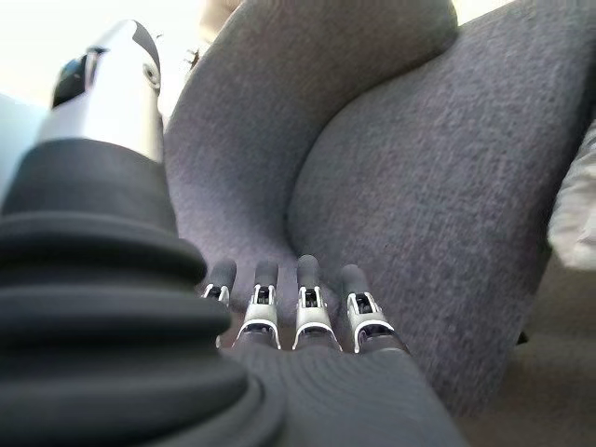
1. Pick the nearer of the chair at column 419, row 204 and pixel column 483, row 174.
Pixel column 483, row 174.
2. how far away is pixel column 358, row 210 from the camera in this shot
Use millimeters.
Around 463mm.
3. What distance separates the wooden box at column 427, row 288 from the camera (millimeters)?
Not found.
